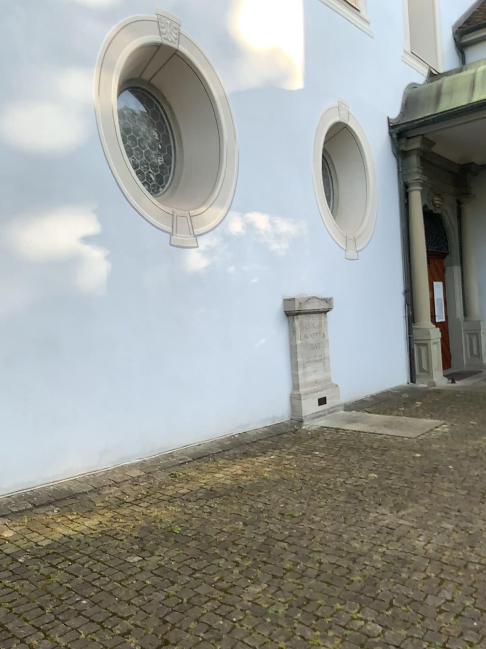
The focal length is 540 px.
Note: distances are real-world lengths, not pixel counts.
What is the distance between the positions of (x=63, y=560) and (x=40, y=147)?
10.4 feet

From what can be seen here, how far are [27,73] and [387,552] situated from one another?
4.37 meters

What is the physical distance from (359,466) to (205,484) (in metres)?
1.33

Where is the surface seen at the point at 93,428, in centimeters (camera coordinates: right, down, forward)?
(-130, 97, 473)

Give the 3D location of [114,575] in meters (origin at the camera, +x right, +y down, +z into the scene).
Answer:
(-0.67, 1.34, 2.81)

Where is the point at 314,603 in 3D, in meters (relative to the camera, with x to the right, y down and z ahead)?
(0.33, 1.30, 2.45)

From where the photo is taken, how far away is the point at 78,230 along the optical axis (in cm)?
471

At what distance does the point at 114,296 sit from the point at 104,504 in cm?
191

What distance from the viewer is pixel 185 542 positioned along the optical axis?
3.18 metres

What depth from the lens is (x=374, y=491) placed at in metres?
3.93

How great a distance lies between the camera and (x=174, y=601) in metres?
2.52

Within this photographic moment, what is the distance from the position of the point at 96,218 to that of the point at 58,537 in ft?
8.97

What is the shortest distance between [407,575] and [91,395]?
304 cm

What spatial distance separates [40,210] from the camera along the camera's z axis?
4.43 metres

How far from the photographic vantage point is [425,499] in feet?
12.2

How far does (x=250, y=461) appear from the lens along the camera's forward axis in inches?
194

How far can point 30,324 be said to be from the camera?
4332 mm

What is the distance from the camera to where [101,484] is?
171 inches
